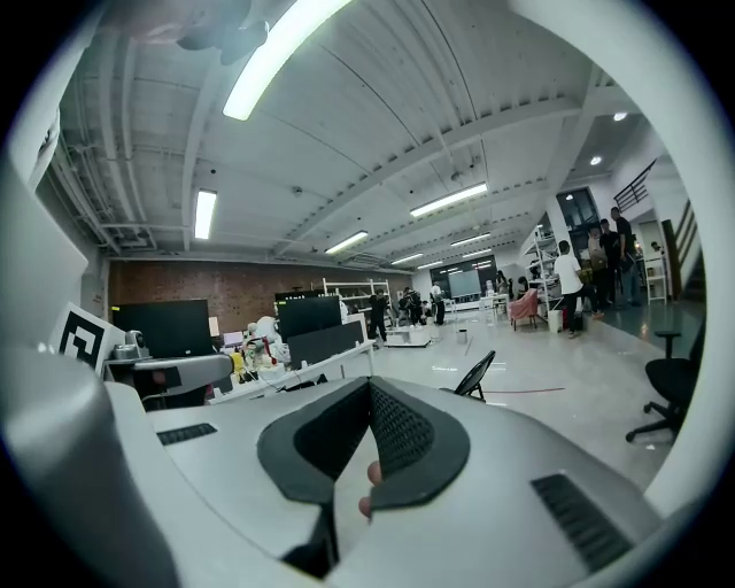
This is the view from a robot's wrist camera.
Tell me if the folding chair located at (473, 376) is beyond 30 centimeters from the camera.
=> yes
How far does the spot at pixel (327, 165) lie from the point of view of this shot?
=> ~186 centimeters
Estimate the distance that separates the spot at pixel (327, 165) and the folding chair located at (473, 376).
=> ~251 centimeters
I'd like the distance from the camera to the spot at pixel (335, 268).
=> ~535 centimeters
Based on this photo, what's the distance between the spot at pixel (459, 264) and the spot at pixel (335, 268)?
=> ~415 centimeters
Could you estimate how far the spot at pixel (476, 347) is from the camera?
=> ~297 centimeters
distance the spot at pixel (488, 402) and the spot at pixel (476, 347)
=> ~182 centimeters
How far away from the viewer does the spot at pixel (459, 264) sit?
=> ~550 centimeters
